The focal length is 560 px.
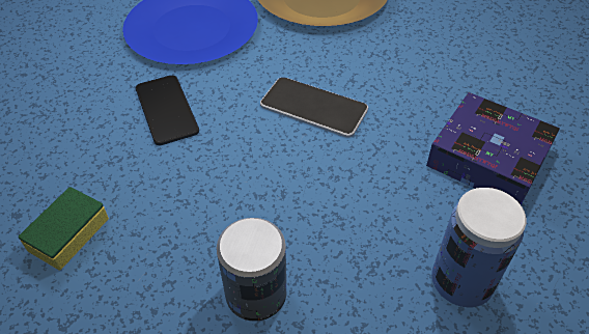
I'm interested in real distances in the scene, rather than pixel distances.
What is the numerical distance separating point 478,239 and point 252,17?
2.072 ft

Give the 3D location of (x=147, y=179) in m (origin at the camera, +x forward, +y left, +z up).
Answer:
(0.798, 0.210, -0.018)

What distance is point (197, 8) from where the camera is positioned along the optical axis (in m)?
1.06

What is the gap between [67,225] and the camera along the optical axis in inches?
27.75

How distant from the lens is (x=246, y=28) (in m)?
1.01

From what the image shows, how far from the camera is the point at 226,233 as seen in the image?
1.994ft

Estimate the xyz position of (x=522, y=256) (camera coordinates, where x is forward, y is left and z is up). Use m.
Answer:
(0.717, -0.286, -0.112)

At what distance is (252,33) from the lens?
99.3cm

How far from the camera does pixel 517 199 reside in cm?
75.4

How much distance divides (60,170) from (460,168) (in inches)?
22.39

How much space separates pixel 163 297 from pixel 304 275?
17.3cm

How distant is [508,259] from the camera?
597mm

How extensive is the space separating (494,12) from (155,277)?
78.3 cm

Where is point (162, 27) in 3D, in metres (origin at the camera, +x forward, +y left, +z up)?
(1.026, 0.245, 0.258)

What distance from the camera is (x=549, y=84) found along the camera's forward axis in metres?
0.93

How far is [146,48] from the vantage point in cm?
97.3
